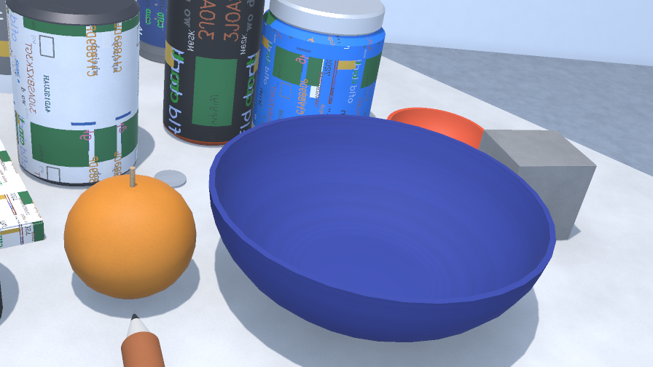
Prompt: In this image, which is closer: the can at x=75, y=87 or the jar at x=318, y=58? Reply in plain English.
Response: Of the can at x=75, y=87 and the jar at x=318, y=58, the shallower in depth is the can.

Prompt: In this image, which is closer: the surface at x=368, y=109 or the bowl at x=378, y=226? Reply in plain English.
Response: Of the surface at x=368, y=109 and the bowl at x=378, y=226, the shallower in depth is the bowl at x=378, y=226.

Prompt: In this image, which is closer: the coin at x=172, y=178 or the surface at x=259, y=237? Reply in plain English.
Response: Of the coin at x=172, y=178 and the surface at x=259, y=237, the shallower in depth is the surface at x=259, y=237.

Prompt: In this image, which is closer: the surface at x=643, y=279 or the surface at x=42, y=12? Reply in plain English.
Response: Of the surface at x=643, y=279 and the surface at x=42, y=12, the shallower in depth is the surface at x=42, y=12.

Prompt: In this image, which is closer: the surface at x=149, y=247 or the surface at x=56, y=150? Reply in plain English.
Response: Of the surface at x=149, y=247 and the surface at x=56, y=150, the shallower in depth is the surface at x=149, y=247.

